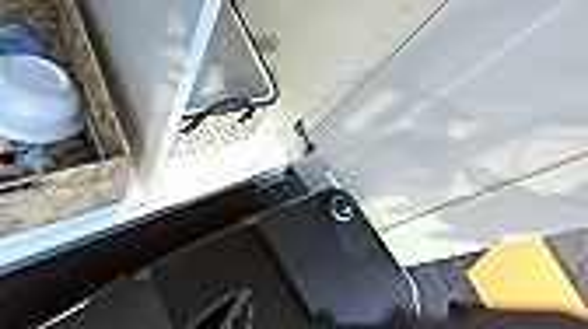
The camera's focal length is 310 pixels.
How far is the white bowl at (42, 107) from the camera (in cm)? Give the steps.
Physical size ≈ 14.0 cm
Edge pixels: (42, 61), (42, 141)
Size in pixels = 141 - 61 = 80 px
Depth = focal length * physical size / size in pixels = 310 * 14.0 / 80 = 54.2 cm
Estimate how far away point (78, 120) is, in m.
0.60
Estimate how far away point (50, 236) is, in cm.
57.1
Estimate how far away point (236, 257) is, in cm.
56.3
